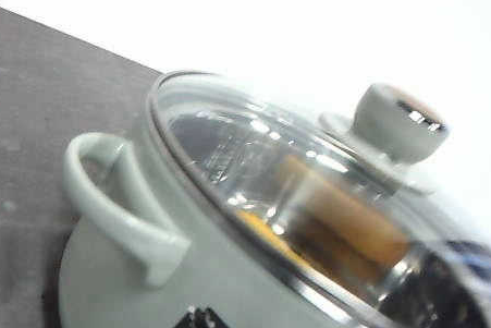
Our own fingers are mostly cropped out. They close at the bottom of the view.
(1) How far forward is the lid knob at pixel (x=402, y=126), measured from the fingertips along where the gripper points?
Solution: 0.119 m.
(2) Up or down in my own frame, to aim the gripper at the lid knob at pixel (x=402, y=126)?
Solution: Up.
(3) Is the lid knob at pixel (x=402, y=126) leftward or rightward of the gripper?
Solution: Right.
